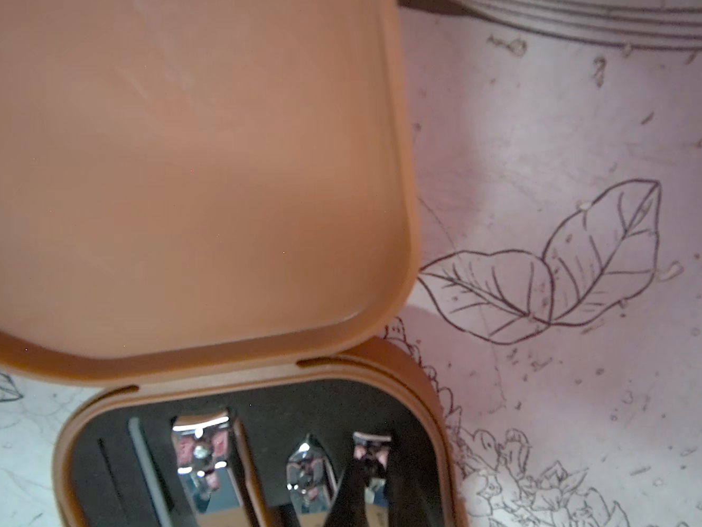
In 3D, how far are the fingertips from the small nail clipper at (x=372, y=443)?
12 millimeters.

